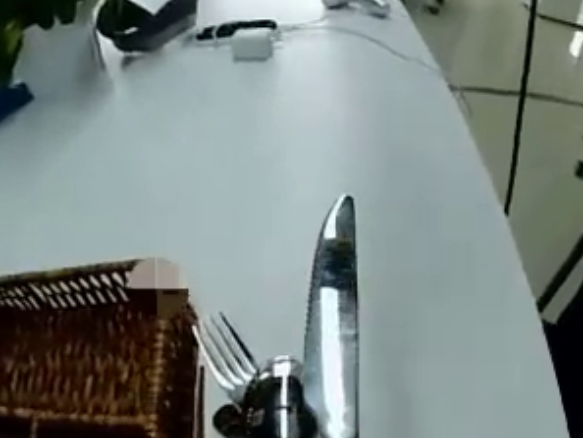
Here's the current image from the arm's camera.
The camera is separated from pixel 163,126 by 43.4 centimeters.
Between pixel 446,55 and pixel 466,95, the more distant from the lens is pixel 446,55.
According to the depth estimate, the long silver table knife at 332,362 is 11.7 centimeters from the camera.
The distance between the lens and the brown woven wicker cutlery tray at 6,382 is 24.4 centimeters.
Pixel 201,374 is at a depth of 24.5 centimeters.
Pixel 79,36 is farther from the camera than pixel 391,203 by 19.9 centimeters.
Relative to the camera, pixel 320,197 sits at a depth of 33.8 centimeters.
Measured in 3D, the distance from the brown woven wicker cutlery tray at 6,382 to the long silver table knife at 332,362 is 27.6 centimeters.
